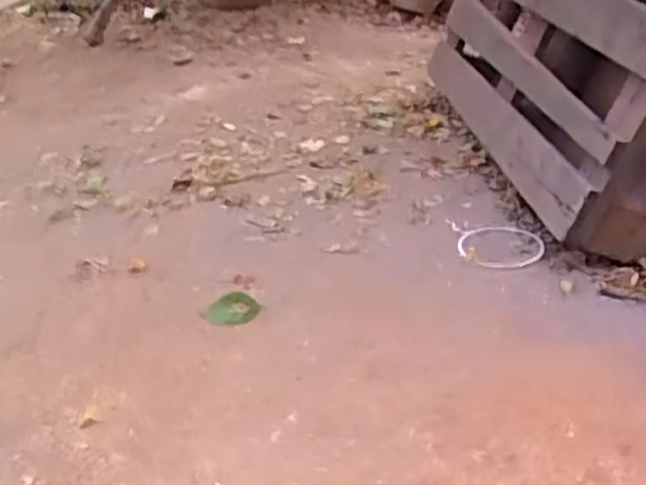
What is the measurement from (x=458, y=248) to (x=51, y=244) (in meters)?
0.806

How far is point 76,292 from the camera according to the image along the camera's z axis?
1.372 meters

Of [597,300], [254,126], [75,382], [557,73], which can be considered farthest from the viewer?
[254,126]

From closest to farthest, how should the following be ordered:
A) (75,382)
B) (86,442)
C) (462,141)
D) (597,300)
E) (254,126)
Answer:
(86,442) → (75,382) → (597,300) → (462,141) → (254,126)

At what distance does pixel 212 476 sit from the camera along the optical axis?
36.25 inches

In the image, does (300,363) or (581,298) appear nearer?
(300,363)

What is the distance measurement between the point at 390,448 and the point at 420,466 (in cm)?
5.0

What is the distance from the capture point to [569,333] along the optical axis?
1154 millimetres

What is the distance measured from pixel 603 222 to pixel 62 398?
87.9 centimetres

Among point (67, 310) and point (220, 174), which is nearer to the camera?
point (67, 310)

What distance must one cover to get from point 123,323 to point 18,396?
19.6cm

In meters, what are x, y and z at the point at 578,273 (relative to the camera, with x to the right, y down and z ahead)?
(0.434, 0.053, 1.296)

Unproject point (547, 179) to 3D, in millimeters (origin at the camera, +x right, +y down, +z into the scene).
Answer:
(404, -113, 1373)

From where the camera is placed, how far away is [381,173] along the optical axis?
1.811 metres

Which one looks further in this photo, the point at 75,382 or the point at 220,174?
the point at 220,174

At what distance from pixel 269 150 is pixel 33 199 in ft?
1.961

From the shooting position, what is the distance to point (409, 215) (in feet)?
5.270

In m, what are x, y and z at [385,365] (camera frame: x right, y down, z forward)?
(0.090, 0.178, 1.115)

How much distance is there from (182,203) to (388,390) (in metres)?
0.849

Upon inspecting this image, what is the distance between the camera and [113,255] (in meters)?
1.471

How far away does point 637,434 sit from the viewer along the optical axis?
940 millimetres

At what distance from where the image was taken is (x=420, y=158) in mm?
1911

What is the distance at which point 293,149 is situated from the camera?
2.030 m
